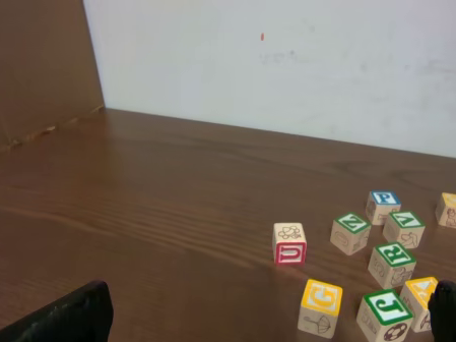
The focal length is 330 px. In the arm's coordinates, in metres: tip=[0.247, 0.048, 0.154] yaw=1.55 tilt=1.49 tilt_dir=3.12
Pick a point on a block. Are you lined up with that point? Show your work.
Block: pixel (323, 294)
Where the gripper would land if it went straight down: below the image
Error right in the image ≈ 0.053 m
Error up in the image ≈ 0.120 m
Image right, in the arm's axes = (cos(yaw), sin(yaw)) = (cos(1.55), sin(1.55)) = (0.021, 1.000)
Image up, in the arm's axes = (-sin(yaw), cos(yaw)) = (-1.000, 0.021)
Move = error right * image right + error up * image up = 0.053 * (0.021, 1.000) + 0.120 * (-1.000, 0.021) = (-0.119, 0.056) m
Goal = tip + move = (0.247, 0.048) + (-0.119, 0.056) = (0.128, 0.104) m
Distance to move = sqrt((-0.119)^2 + 0.056^2) = 0.132 m
Lined up (within 0.02 m)? 0.132 >= 0.02, so no
